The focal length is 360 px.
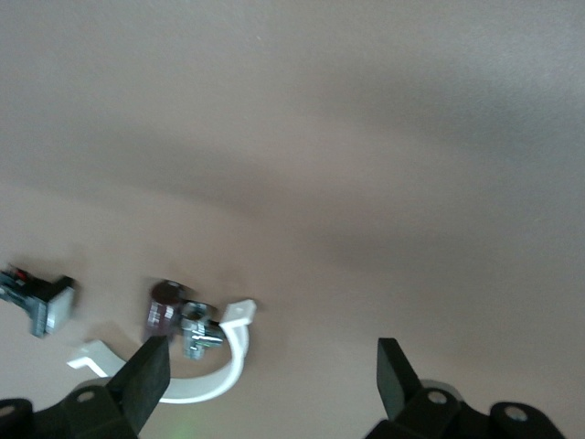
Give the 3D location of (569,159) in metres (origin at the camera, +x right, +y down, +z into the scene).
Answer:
(0.188, -0.044, 0.241)

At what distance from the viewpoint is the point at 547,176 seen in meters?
0.247

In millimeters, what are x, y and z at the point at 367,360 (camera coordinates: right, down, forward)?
(71, 134, 344)

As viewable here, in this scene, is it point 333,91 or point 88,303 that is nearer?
point 333,91

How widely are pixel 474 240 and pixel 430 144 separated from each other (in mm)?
89

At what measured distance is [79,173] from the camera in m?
0.267

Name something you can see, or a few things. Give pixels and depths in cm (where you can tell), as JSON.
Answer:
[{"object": "metal fitting", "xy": [196, 332], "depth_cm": 31.6}, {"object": "white clamp ring", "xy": [222, 382]}]

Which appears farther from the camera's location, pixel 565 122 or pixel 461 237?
pixel 461 237

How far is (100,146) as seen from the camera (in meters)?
0.256

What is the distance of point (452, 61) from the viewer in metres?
0.216

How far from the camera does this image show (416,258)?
0.936 ft

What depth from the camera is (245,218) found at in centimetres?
27.7

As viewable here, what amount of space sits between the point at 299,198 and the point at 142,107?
0.126m

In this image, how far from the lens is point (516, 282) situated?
0.291 meters

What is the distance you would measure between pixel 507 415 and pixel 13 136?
32.9 cm

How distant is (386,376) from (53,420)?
0.363ft

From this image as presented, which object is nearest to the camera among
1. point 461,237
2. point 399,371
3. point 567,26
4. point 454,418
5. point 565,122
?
point 454,418

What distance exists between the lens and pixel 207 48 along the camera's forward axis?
22.1 cm
